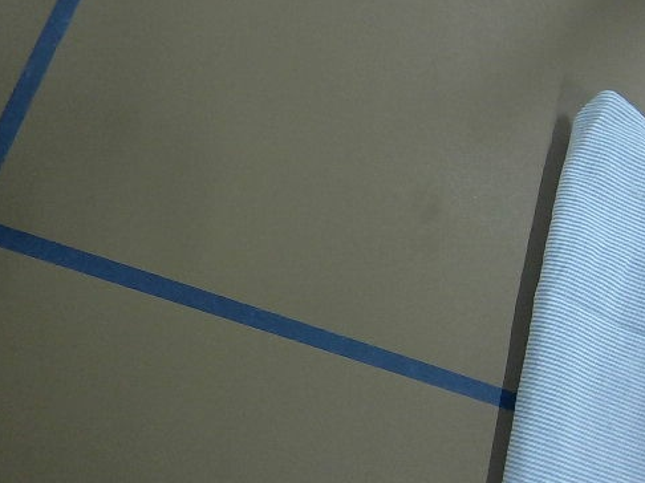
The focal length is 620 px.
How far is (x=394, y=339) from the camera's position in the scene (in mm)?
328

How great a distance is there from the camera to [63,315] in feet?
0.932

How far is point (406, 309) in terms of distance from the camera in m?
0.334

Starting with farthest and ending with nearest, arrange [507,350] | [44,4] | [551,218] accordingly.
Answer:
[551,218], [507,350], [44,4]

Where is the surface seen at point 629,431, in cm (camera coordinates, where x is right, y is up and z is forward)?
(17.1, -10.6, 35.0)

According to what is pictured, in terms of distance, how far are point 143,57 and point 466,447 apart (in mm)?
265

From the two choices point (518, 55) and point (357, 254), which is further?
point (518, 55)

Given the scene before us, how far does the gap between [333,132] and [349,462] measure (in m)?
0.173

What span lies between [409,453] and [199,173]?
0.586 feet

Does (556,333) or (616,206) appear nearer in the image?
(556,333)

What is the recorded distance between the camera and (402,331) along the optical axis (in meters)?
0.331

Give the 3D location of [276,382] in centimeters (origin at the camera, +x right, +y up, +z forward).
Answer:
(-2.3, -6.9, 30.6)

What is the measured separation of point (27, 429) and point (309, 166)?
185 millimetres

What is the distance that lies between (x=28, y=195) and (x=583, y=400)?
305mm

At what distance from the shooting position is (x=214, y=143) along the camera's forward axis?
1.051ft

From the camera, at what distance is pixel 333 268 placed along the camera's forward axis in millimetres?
326

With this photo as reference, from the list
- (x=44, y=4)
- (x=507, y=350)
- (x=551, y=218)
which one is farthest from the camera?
(x=551, y=218)

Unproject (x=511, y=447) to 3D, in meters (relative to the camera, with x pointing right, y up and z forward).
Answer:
(0.099, -0.108, 0.328)

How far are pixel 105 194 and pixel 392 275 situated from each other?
15.4 cm

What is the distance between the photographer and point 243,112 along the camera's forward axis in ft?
1.077

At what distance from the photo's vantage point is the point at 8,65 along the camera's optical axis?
298 mm

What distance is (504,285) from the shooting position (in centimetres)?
35.6

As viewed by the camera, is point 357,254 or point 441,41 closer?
point 357,254
